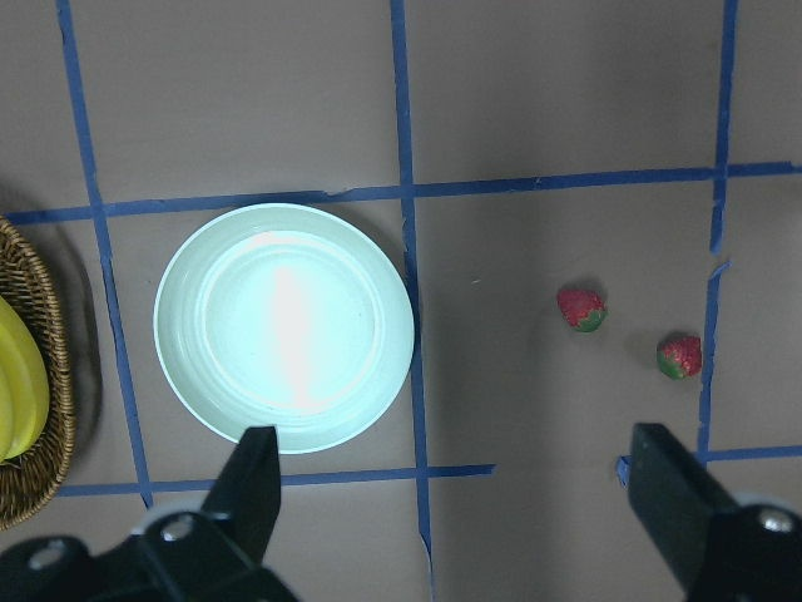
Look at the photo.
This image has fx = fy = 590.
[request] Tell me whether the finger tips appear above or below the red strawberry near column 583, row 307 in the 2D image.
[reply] The finger tips appear below the red strawberry near column 583, row 307 in the 2D image.
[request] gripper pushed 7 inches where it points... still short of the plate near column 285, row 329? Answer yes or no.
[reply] yes
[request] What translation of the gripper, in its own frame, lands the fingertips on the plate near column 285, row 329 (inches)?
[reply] The gripper should go 4.7 inches to the left, 1.9 inches down and 11.8 inches forward.
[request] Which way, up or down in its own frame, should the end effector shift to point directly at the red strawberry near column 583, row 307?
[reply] The gripper should go down.
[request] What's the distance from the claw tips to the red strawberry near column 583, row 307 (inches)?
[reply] About 12.1 inches from the red strawberry near column 583, row 307.
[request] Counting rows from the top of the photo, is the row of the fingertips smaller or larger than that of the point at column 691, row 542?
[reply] The row number is smaller for the fingertips.
